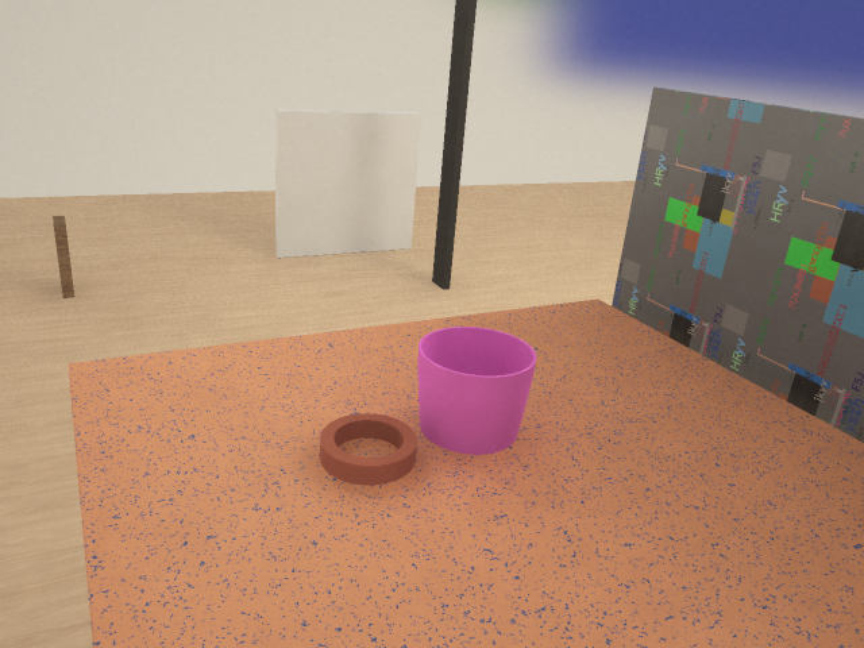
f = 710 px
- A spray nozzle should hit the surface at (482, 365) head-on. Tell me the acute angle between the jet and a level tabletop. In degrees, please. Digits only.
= 5
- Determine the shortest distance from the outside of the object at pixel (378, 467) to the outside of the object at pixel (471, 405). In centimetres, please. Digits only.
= 2.4
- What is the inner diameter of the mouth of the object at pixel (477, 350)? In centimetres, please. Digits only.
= 13.0
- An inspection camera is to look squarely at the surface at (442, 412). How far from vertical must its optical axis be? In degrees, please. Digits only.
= 84
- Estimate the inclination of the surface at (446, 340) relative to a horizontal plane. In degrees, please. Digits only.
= 87
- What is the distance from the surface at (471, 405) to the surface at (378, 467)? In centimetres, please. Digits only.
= 12.2
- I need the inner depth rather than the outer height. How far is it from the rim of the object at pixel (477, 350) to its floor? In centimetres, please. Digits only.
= 9.9
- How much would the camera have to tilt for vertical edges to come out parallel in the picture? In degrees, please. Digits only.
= 23
